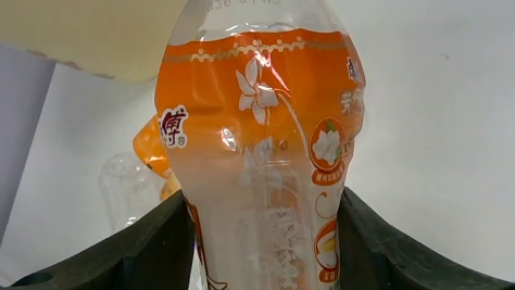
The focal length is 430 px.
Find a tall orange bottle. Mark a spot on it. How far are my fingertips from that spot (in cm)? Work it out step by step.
Where the fingertips would meet: at (266, 196), depth ≈ 14.9 cm
Tall orange bottle: at (261, 88), depth ≈ 10.4 cm
Ahead = object depth − fingertip depth = 10.4 − 14.9 = -4.5 cm
Right of the fingertips ≈ 0.0 cm
Down from the fingertips ≈ -3.2 cm
Distance = √(ahead² + right² + down²) = √((-4.5)² + 0.0² + (-3.2)²) = 5.5 cm
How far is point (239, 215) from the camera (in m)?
0.11
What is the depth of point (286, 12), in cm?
10.8
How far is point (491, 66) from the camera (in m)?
0.31
